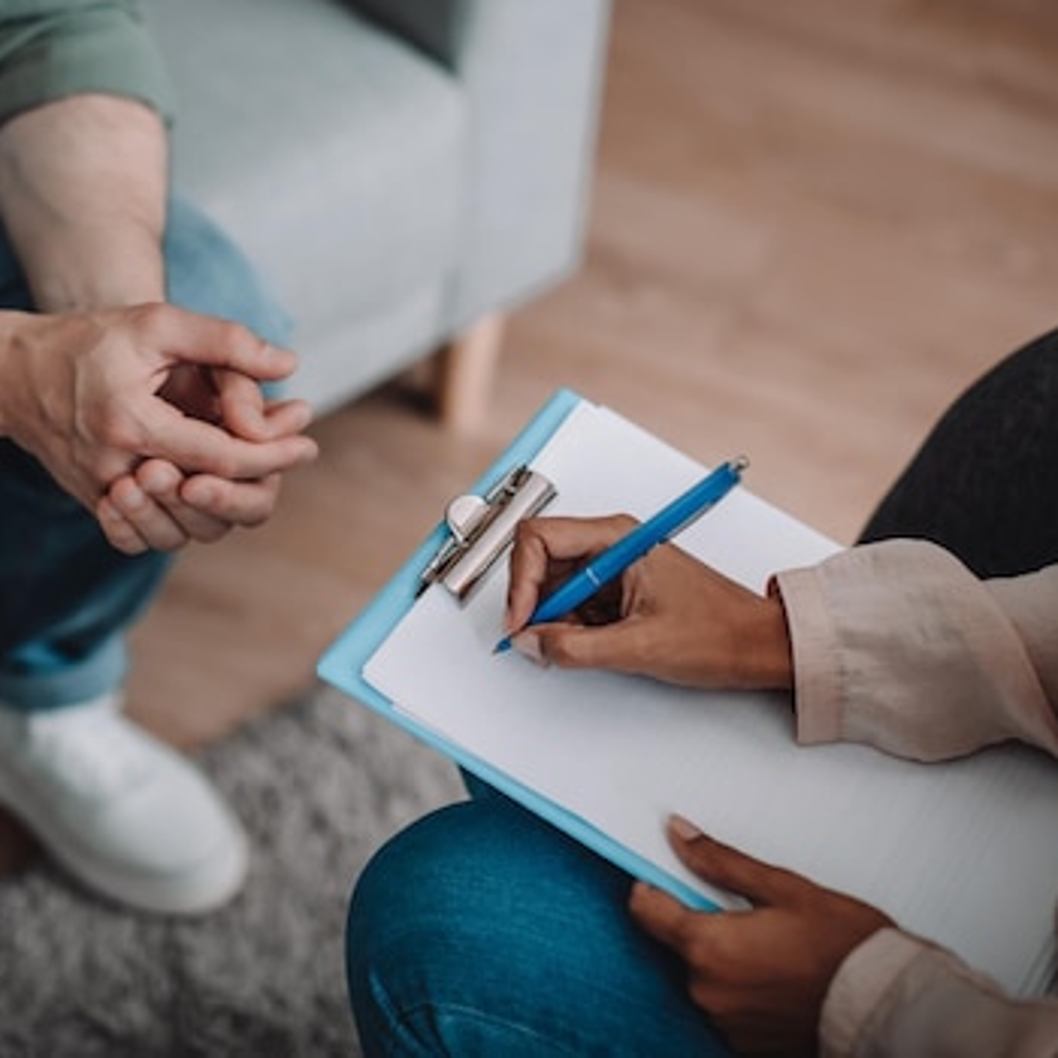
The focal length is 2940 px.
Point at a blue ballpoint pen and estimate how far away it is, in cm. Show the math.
Location: (636, 545)
Edges: (494, 651), (748, 460)
Span in pixels = √((748 - 494)² + (651 - 460)²) = 318 px
True span ≈ 13.0 cm
Depth = focal length × true span / span in pixels = 2940 × 13.0 / 318 = 120.2 cm
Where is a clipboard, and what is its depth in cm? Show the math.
Location: (711, 736)
Edges: (397, 572), (1050, 905)
Span in pixels = √((1050 - 397)² + (905 - 572)²) = 733 px
True span ≈ 29.9 cm
Depth = focal length × true span / span in pixels = 2940 × 29.9 / 733 = 119.9 cm
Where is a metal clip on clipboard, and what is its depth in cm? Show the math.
Location: (485, 530)
Edges: (418, 597), (536, 473)
Span in pixels = √((536 - 418)² + (597 - 473)²) = 171 px
True span ≈ 7.2 cm
Depth = focal length × true span / span in pixels = 2940 × 7.2 / 171 = 123.8 cm
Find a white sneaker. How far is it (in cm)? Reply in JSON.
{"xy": [86, 793], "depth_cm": 166.9}
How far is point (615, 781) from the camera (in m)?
1.191
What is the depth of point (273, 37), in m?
1.761
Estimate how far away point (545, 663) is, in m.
1.215
